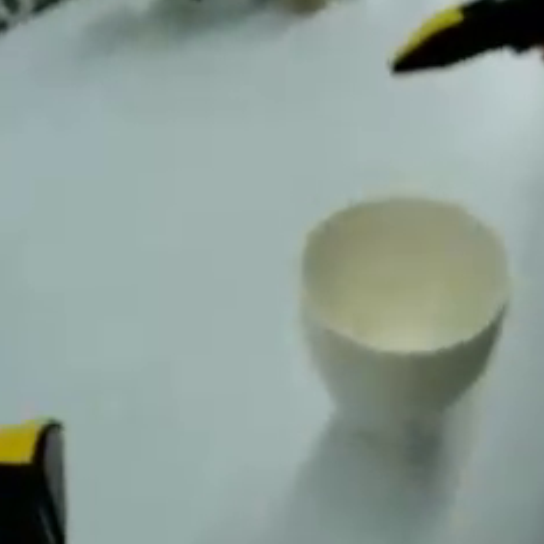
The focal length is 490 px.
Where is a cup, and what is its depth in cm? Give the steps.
Position in the image: (404, 277)
Opposite edges: (405, 199), (405, 427)
Size in pixels = 427 - 199 = 228 px
True size ~ 8.7 cm
Distance = focal length * true size / size in pixels = 490 * 8.7 / 228 = 18.7 cm
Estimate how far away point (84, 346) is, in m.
0.283
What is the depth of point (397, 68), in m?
0.249
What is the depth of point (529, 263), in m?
0.318
